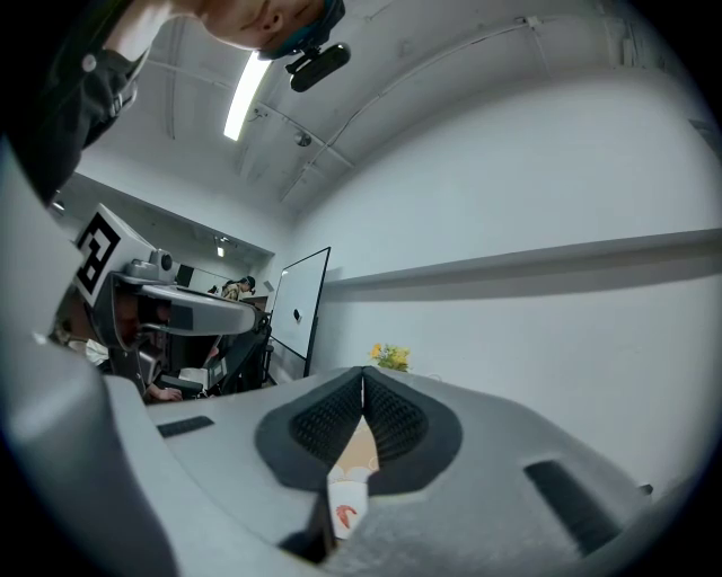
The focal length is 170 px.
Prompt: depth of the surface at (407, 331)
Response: 92.2 cm.

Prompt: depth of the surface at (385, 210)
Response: 110.2 cm.

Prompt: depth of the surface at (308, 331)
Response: 111.4 cm.

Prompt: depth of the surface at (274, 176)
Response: 206.2 cm.

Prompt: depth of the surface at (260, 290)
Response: 312.4 cm.

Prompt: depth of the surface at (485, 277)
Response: 69.0 cm.

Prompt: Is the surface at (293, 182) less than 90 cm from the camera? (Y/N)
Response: N.

